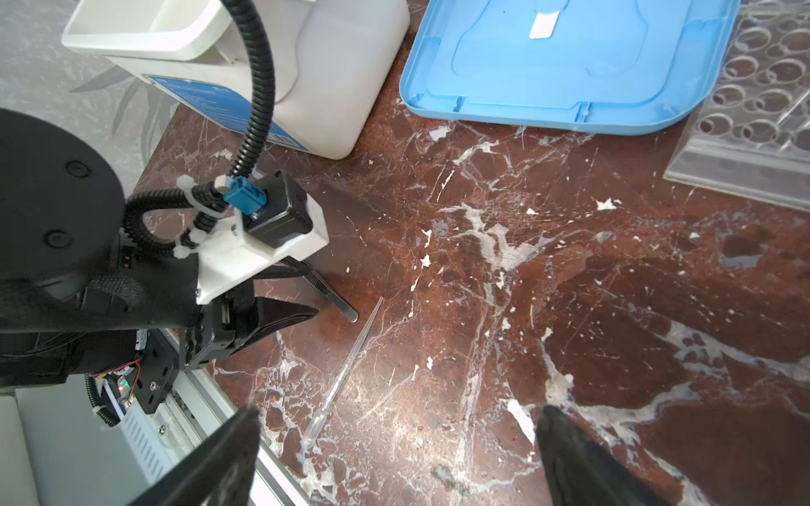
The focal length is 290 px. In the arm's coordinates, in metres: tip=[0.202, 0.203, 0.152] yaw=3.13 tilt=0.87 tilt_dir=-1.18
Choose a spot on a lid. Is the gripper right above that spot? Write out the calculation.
Lid: pixel (589, 65)
Spot straight below the gripper: (472, 380)
Offset right in the image ~ 0.118 m
Offset up in the image ~ 0.229 m
Image right, in the arm's axes = (cos(yaw), sin(yaw)) = (cos(3.13), sin(3.13)) = (-1.000, 0.012)
Image up, in the arm's axes = (-sin(yaw), cos(yaw)) = (-0.012, -1.000)
Move = offset right * image right + offset up * image up = 0.118 * (-1.000, 0.012) + 0.229 * (-0.012, -1.000) = (-0.121, -0.228) m
New position = tip + move = (0.202, 0.203) + (-0.121, -0.228) = (0.081, -0.025) m
Length of the move = sqrt((-0.121)**2 + (-0.228)**2) = 0.258 m
Lined up (within 0.02 m)? 0.258 >= 0.02, so no
